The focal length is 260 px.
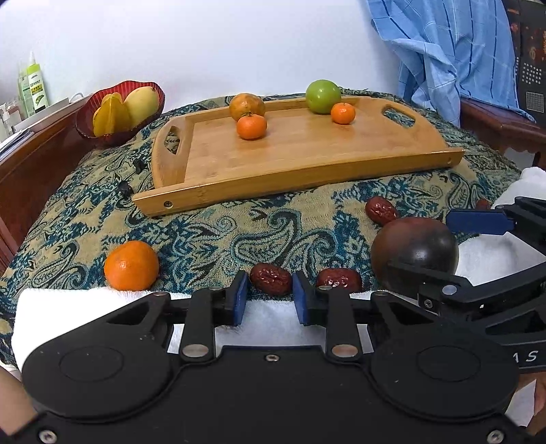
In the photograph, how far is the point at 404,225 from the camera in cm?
15.1

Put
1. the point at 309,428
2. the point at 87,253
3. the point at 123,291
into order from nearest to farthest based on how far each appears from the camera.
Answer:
1. the point at 309,428
2. the point at 123,291
3. the point at 87,253

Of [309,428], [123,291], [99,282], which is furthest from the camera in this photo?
[99,282]

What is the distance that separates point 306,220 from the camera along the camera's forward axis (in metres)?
0.21

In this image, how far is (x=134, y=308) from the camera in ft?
0.27

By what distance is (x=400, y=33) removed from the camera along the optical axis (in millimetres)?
563

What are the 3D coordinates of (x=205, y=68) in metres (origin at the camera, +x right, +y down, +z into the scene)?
(-0.192, -0.423, 0.632)

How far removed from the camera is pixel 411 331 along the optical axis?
0.204 feet

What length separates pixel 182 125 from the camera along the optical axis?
0.36 m

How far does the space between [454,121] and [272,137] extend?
0.58 m

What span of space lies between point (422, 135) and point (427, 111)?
11.36 inches

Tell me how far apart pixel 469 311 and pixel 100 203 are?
0.35 m

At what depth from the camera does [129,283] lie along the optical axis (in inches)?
5.83

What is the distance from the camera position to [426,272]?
0.11 meters

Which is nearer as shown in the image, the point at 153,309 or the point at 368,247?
the point at 153,309

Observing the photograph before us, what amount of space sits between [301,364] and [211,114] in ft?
1.39

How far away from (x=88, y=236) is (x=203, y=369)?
23.7cm

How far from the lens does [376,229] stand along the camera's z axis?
0.20 m

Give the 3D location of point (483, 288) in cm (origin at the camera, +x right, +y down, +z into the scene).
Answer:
(9.3, 3.2, 7.9)

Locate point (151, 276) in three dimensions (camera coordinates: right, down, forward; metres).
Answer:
(-0.085, 0.043, 0.162)

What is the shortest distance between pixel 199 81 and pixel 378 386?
0.78 m

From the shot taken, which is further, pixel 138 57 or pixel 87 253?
pixel 138 57

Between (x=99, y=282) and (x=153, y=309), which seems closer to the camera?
(x=153, y=309)
